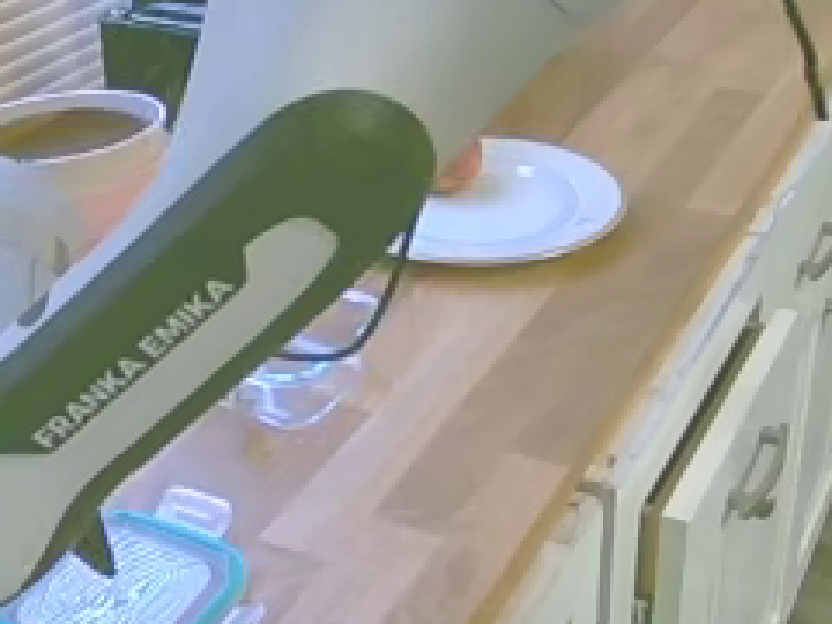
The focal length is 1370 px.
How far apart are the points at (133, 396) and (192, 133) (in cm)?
8.4
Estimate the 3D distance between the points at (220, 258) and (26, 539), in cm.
12.6
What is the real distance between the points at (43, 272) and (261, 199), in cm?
14.7
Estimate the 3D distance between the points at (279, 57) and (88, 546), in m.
0.423
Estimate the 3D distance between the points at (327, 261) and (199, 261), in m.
0.038
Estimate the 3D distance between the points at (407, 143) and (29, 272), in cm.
17.0
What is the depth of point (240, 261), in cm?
39.3
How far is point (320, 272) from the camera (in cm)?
40.4
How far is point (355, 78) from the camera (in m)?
0.383
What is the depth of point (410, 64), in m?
0.387
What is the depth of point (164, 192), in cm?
39.8
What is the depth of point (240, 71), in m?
0.390
